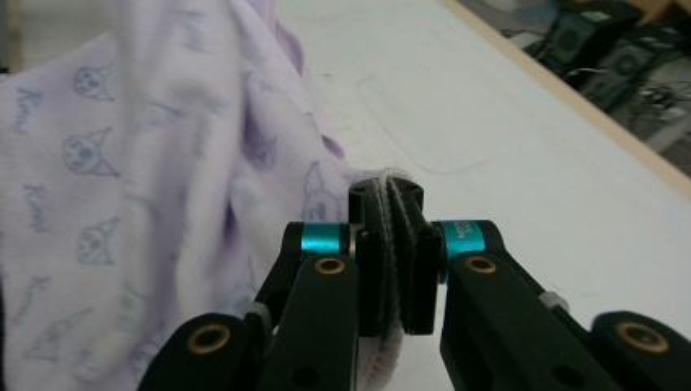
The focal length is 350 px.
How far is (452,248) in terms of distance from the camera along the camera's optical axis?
82 millimetres

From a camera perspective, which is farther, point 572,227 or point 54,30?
point 54,30

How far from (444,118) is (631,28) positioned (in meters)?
1.721

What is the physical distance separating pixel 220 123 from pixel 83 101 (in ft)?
0.393

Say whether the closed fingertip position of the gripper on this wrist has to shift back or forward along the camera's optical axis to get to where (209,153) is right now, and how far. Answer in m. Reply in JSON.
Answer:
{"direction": "forward", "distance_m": 0.047}

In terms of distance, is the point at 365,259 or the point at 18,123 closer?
the point at 365,259

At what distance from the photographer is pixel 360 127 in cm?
32.1

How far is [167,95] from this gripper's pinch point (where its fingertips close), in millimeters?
114

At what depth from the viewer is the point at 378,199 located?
10.2 centimetres

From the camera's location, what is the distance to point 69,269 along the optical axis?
7.78 inches

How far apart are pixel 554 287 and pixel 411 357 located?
124mm

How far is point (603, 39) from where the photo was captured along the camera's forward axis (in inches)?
57.84

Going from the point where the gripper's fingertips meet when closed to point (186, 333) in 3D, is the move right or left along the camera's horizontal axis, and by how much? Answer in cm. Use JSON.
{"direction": "left", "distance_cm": 3.4}

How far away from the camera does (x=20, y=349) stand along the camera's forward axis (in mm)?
178

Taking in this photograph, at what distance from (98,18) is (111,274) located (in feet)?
1.042

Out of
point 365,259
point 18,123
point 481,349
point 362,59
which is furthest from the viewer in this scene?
point 362,59

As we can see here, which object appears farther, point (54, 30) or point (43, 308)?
point (54, 30)

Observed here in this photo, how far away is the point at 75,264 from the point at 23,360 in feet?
0.163

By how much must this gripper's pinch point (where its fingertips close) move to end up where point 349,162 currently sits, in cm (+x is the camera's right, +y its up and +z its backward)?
(-0.4, 3.6, -17.9)

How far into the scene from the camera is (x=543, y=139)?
35.8 cm

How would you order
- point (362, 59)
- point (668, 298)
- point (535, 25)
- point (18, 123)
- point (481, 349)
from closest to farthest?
point (481, 349) < point (18, 123) < point (668, 298) < point (362, 59) < point (535, 25)

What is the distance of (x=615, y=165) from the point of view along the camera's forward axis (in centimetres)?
35.3

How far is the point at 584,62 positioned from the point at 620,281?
166.0cm

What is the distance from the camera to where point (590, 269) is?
0.881 ft

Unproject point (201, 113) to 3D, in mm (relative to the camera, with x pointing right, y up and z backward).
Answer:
(-65, 38, -161)

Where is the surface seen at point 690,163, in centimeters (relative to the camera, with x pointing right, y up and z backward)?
(134.3, 12.7, -136.5)

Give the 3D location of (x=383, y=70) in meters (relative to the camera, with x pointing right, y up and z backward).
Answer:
(0.044, 0.137, -0.387)
